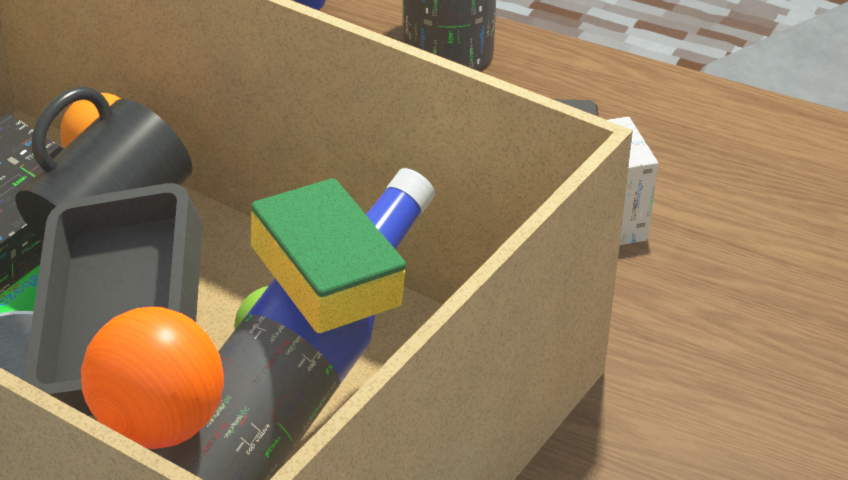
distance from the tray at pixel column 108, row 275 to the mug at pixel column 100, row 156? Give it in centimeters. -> 10.9 centimetres.
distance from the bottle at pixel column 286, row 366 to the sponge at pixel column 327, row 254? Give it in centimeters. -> 7.5 centimetres.
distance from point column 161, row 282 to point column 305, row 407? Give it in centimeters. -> 14.0 centimetres.
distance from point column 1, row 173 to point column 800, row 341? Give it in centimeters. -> 62.9 centimetres.
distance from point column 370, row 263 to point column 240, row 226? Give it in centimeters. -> 34.4 centimetres.
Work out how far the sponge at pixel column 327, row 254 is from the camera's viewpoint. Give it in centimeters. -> 98.8 centimetres.
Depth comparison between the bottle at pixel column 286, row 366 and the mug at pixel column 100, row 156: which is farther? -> The mug.
